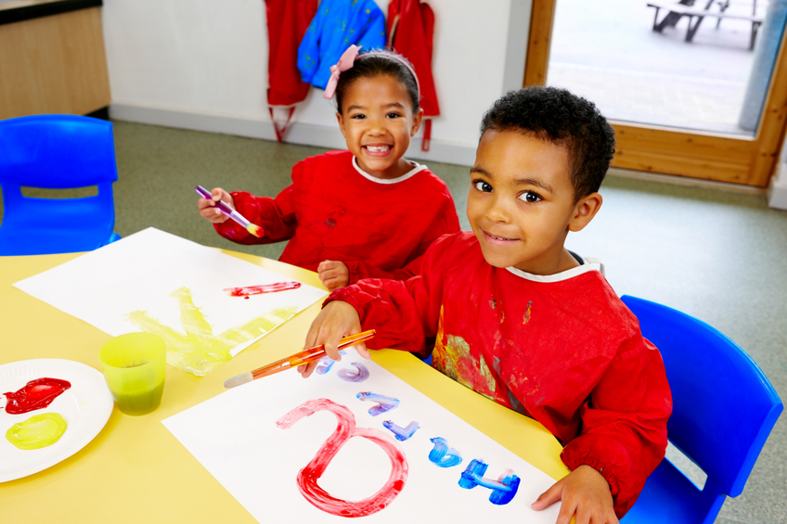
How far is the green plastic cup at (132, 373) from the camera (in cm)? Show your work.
Edges: (132, 332), (132, 415)
Actual size: about 10.0 cm
Size in pixels = 415 - 332 = 83 px
Focal length: about 600 px
Depth = focal length * actual size / size in pixels = 600 * 10.0 / 83 = 72.3 cm
